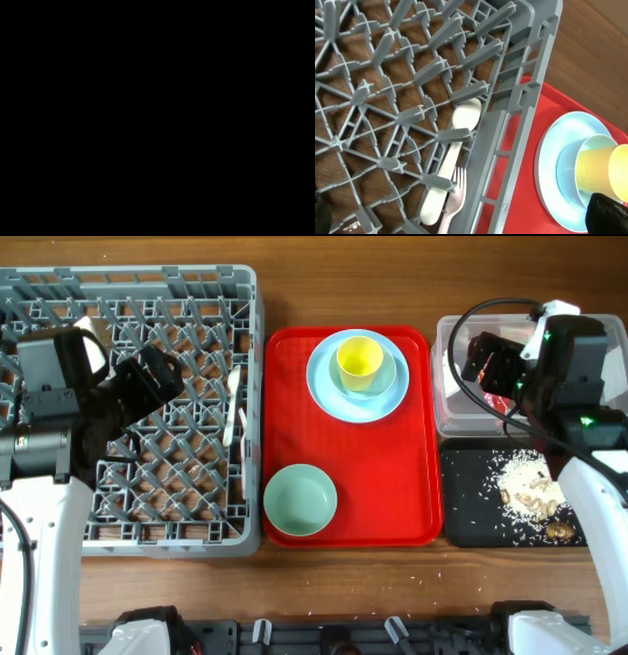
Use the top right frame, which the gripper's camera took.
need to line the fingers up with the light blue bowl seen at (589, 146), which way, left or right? right
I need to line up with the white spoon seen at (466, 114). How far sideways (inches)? right 0.4 inches
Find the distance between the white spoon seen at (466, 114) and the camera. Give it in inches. 13.2 inches
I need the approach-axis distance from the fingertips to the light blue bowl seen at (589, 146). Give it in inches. 10.2 inches
